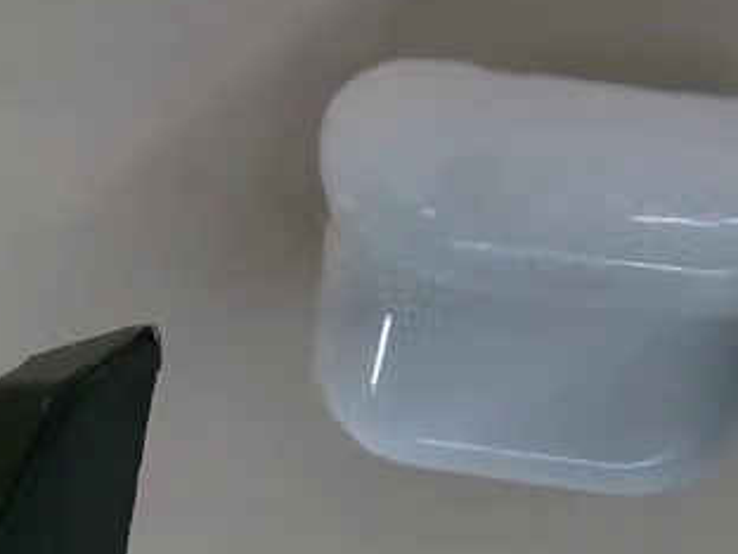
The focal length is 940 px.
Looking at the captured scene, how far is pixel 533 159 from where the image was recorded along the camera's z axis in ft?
0.285

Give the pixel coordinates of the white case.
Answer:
(585, 275)

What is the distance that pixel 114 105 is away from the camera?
4.25 inches

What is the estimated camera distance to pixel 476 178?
0.089 metres

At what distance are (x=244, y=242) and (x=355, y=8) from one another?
0.030m

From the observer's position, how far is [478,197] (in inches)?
3.50

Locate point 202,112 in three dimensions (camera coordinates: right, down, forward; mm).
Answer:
(-19, -19, 107)

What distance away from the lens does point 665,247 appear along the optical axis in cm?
8.5

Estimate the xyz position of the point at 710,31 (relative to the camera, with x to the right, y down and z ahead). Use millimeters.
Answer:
(37, -26, 101)

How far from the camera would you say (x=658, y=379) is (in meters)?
0.096

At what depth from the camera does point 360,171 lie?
89 millimetres

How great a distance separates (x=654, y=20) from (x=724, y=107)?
17 mm

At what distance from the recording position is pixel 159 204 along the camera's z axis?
11.2 cm
